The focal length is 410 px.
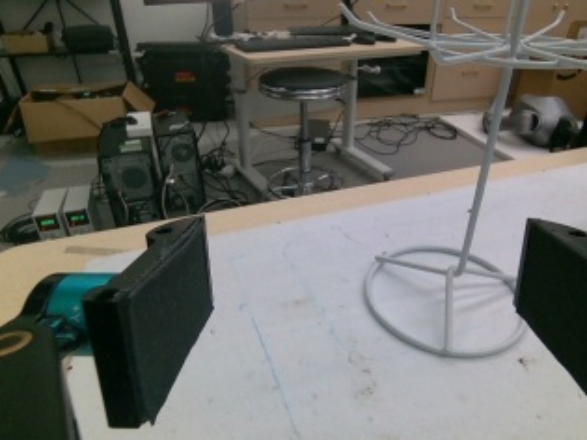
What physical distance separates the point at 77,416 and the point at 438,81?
10.069ft

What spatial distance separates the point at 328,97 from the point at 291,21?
4.301 feet

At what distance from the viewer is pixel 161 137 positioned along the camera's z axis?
1626 millimetres

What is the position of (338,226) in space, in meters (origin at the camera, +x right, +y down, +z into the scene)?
(0.051, 0.007, 0.451)

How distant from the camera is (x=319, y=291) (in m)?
0.360

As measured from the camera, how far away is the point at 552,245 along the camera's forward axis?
81 millimetres

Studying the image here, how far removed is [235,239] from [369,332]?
183 millimetres

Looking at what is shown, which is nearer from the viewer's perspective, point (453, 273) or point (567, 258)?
point (567, 258)

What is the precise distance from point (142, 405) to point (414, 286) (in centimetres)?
32.3

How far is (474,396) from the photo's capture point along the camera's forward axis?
0.264 metres

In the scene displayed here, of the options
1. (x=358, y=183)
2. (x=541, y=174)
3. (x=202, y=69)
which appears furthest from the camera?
(x=202, y=69)

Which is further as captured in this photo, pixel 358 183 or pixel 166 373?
pixel 358 183

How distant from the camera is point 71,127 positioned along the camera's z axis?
7.652 feet

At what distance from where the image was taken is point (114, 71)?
2.841m

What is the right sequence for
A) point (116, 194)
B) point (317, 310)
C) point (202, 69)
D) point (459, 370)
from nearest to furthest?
1. point (459, 370)
2. point (317, 310)
3. point (116, 194)
4. point (202, 69)

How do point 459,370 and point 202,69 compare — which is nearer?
point 459,370

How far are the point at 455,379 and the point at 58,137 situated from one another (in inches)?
101.17

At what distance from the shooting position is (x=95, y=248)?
459mm

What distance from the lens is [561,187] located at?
52.5cm

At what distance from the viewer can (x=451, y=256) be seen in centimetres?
39.6

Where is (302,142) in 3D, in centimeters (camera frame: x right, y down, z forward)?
(4.0, -30.3, 158.8)

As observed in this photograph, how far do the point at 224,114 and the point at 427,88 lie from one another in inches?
57.54

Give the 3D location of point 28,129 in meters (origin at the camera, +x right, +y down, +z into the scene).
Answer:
(-1.433, -0.492, 2.303)
